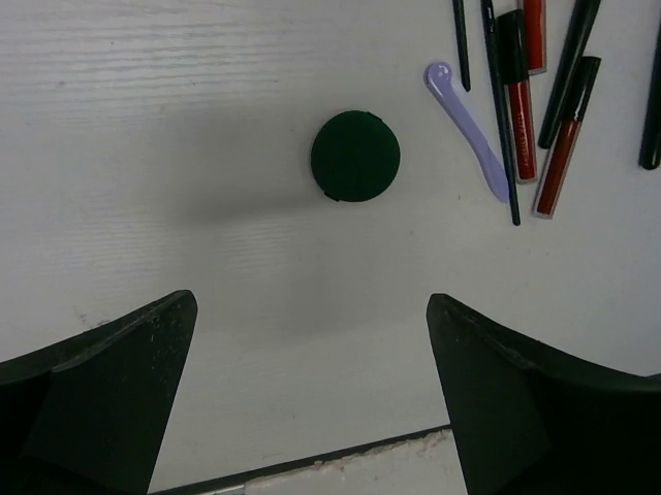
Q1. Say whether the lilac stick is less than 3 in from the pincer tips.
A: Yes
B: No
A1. B

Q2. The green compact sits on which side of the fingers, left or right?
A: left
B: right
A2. B

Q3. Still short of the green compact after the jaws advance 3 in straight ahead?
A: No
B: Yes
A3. B

